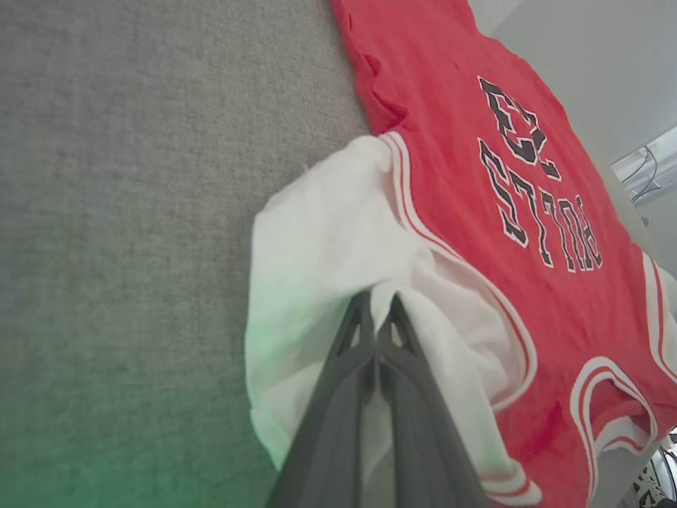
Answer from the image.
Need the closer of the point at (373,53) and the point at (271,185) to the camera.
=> the point at (271,185)
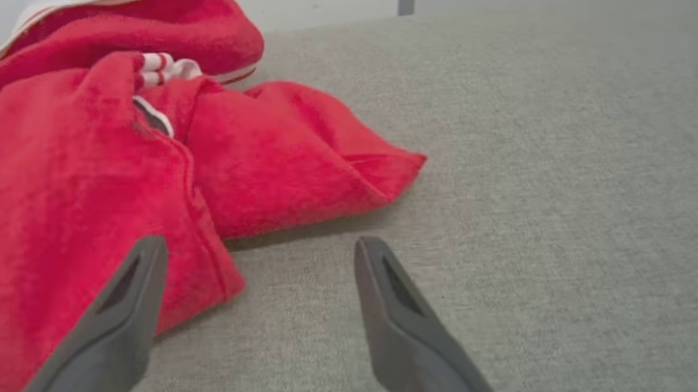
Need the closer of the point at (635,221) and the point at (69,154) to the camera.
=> the point at (69,154)
